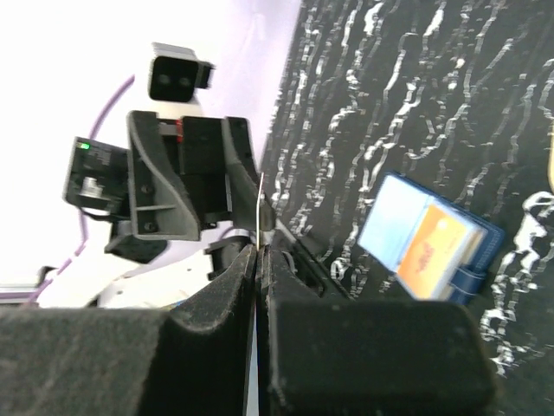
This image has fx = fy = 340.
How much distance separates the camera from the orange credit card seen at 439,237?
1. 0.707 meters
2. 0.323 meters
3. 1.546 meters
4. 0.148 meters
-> 2
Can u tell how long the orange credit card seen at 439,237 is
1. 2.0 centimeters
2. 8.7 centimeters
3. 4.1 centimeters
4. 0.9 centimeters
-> 2
